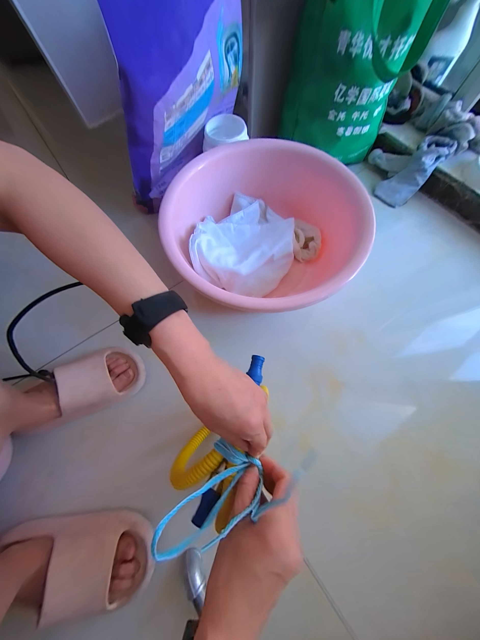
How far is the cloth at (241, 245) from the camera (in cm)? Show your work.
Edge pixels: (189, 244), (293, 244)
Actual size ≈ 23.3 cm
Size in the image = 293 − 189 = 104 px
Focal length ≈ 200 px
Distance = focal length × actual size / size in the image = 200 × 23.3 / 104 = 44.8 cm
